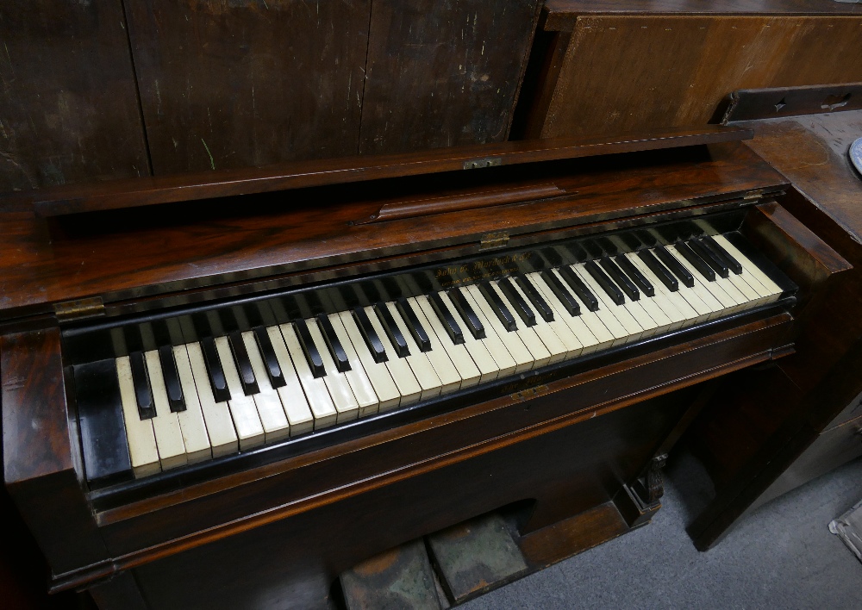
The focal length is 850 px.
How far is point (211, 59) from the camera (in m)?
0.858
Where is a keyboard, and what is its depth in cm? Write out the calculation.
Pixel: (390, 342)
Edge pixels: (79, 409), (767, 264)
Apparent size = sqrt((767 - 79)**2 + (409 - 264)**2) = 703 px
Physical size ~ 75.9 cm
Distance from the camera = focal length * physical size / apparent size = 850 * 75.9 / 703 = 91.8 cm
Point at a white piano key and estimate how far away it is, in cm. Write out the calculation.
Pixel: (136, 426)
Edge pixels: (120, 357), (148, 476)
Apparent size = sqrt((148 - 120)**2 + (476 - 357)**2) = 122 px
Physical size ~ 11.3 cm
Distance from the camera = focal length * physical size / apparent size = 850 * 11.3 / 122 = 78.7 cm
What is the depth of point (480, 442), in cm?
98.4
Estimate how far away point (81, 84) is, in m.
0.827
